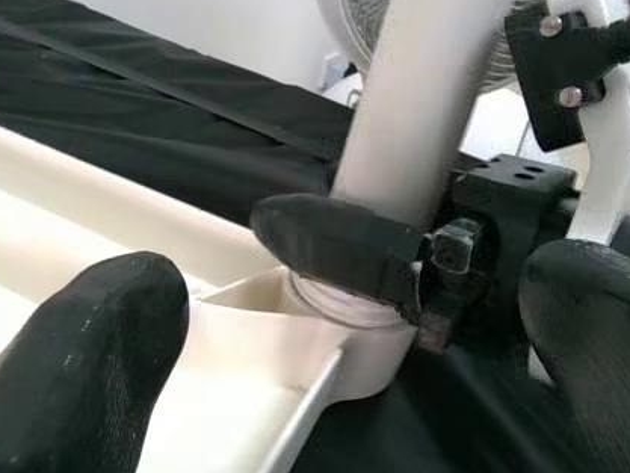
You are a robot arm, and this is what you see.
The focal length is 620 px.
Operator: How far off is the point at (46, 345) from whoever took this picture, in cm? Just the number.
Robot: 6.3
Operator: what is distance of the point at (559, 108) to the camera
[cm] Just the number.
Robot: 15.8
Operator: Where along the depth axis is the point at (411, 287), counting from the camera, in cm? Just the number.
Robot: 15.7
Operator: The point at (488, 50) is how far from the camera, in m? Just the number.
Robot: 0.165
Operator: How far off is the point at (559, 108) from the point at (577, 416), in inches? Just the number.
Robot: 3.8
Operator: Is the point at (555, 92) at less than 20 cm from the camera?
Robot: yep
